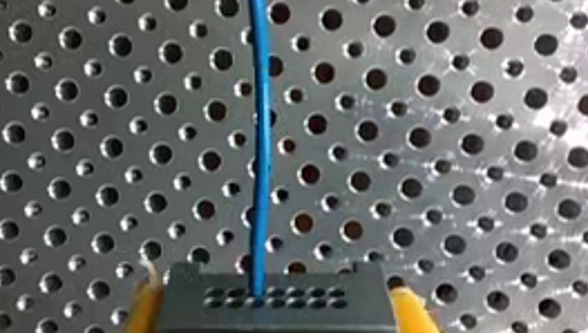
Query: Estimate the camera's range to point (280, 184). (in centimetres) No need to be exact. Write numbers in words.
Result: twenty-seven centimetres
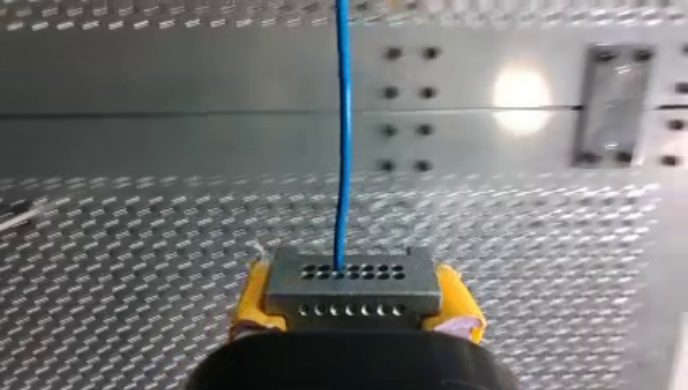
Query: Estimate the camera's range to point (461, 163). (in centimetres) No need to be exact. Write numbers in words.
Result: forty-two centimetres
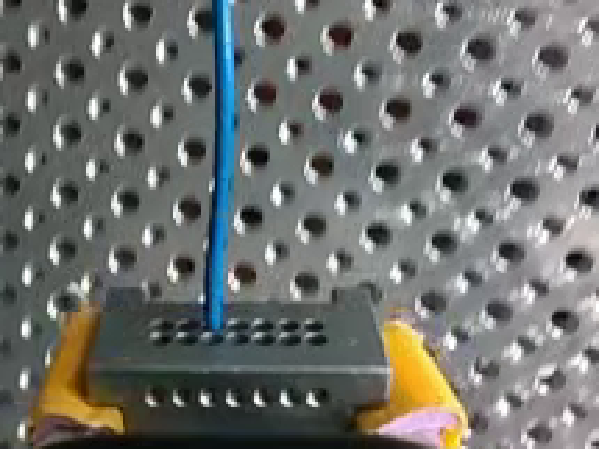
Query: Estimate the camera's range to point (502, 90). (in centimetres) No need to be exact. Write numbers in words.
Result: twenty-five centimetres
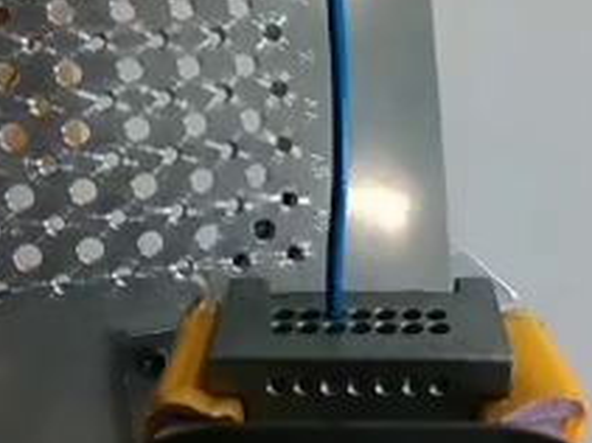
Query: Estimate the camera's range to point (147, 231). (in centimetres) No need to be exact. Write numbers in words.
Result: thirty centimetres
